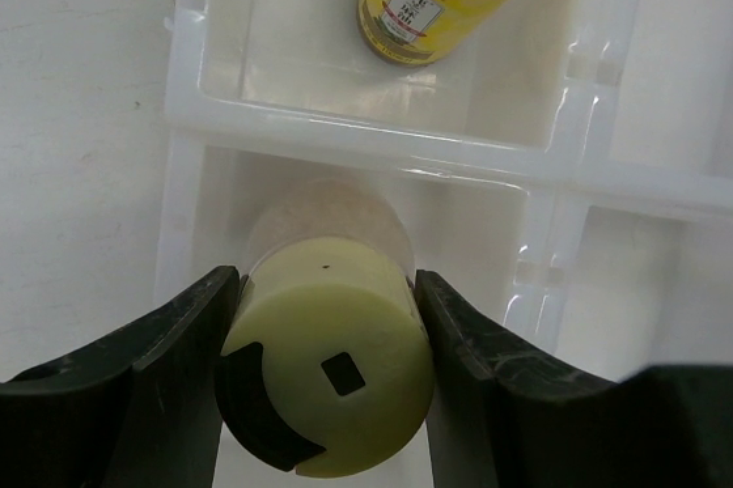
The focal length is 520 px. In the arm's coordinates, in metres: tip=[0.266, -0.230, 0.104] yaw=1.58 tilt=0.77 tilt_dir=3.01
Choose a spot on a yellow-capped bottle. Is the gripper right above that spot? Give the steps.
Yellow-capped bottle: at (330, 363)
Going straight down, the gripper lands at: (327, 281)
Offset right in the image ≈ -0.003 m
Offset up in the image ≈ -0.006 m
Image right, in the arm's axes = (cos(yaw), sin(yaw)) = (cos(1.58), sin(1.58)) = (-0.009, 1.000)
Image up, in the arm's axes = (-sin(yaw), cos(yaw)) = (-1.000, -0.009)
Move = offset right * image right + offset up * image up = -0.003 * (-0.009, 1.000) + (-0.006) * (-1.000, -0.009) = (0.006, -0.003) m
Goal = tip + move = (0.266, -0.230) + (0.006, -0.003) = (0.272, -0.233) m
Distance to move = sqrt(0.006^2 + (-0.003)^2) = 0.007 m
Lined up (within 0.02 m)? 0.007 < 0.02, so yes
